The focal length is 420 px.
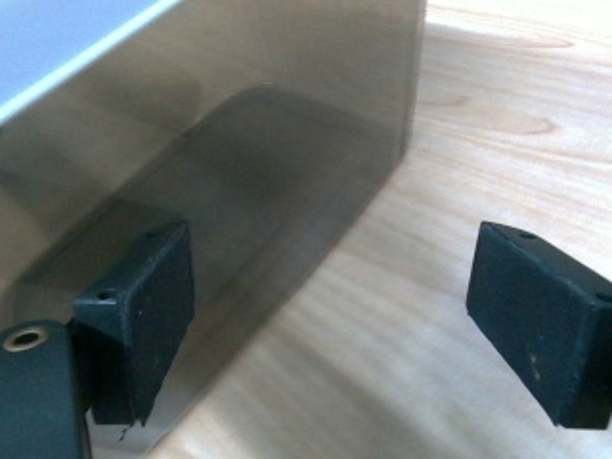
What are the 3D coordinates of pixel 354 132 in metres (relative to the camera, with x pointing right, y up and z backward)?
(0.017, 0.034, -0.148)

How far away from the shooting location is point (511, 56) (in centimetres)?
22.5

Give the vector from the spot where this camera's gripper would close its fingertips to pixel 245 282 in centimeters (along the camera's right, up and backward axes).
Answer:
(-2.5, -0.9, -2.8)

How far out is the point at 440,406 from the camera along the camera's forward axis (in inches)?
5.14

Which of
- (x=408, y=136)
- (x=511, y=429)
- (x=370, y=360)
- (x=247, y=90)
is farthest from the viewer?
(x=408, y=136)

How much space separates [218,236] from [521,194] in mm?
130

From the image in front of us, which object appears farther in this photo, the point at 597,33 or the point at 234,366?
the point at 597,33

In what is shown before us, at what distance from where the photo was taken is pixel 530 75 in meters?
0.213

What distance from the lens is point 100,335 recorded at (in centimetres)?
6.4

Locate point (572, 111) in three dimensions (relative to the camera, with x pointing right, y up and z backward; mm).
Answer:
(121, 53, -192)

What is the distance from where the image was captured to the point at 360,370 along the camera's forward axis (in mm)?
142

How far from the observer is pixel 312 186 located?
0.455 feet

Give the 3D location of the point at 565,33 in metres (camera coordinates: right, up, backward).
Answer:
(0.139, 0.105, -0.227)

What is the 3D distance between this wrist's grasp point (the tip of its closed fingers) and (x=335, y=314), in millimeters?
50

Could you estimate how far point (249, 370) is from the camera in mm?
150

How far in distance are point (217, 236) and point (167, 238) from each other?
0.020m

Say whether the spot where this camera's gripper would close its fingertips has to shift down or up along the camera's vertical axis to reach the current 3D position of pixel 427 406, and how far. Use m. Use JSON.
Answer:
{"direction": "down", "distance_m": 0.047}

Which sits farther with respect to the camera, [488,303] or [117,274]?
[488,303]

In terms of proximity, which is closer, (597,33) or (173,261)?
(173,261)

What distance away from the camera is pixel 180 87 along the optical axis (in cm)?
7.8

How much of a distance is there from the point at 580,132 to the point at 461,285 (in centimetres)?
9.3

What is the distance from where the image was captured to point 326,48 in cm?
10.4

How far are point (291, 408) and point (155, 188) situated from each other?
0.092 meters

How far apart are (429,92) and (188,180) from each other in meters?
0.171

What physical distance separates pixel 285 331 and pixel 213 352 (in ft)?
0.092

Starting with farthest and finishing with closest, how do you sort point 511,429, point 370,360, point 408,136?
point 408,136 > point 370,360 > point 511,429

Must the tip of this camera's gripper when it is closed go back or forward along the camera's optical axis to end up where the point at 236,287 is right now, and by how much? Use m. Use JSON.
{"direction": "forward", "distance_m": 0.019}
